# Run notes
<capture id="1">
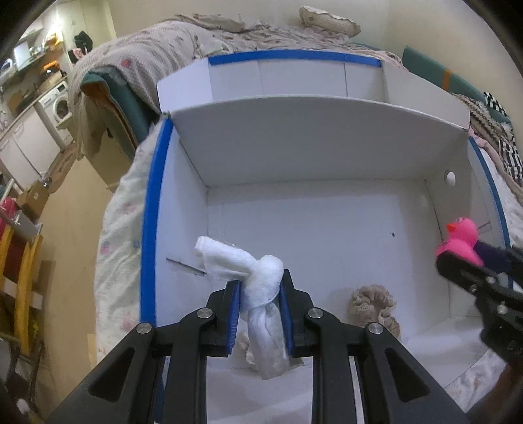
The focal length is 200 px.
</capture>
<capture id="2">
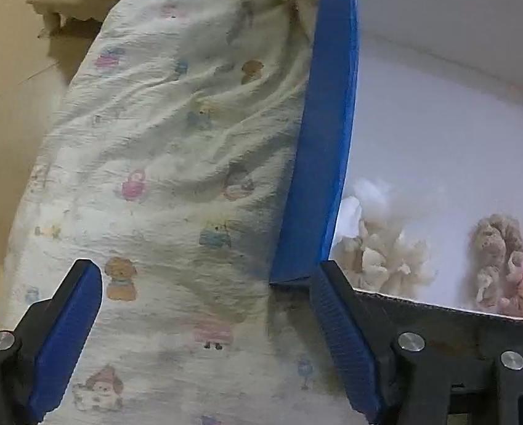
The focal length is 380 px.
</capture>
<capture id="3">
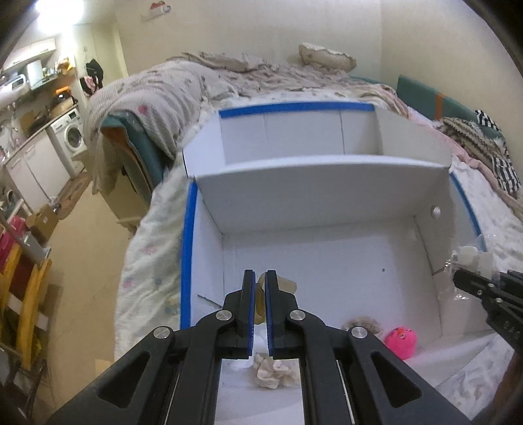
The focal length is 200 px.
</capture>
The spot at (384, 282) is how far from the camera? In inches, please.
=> approximately 9.2 in
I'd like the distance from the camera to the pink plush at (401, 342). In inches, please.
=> approximately 6.4 in
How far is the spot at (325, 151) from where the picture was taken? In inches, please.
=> approximately 15.2 in
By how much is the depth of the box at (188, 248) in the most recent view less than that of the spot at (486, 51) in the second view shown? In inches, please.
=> 4.3 in
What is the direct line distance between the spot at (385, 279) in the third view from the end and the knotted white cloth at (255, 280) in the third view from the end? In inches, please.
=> approximately 6.8 in
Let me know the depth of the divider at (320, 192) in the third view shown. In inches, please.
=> approximately 8.7 in
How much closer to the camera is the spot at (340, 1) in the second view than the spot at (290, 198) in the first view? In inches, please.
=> 2.4 in
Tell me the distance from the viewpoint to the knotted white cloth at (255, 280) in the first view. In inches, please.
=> approximately 4.0 in
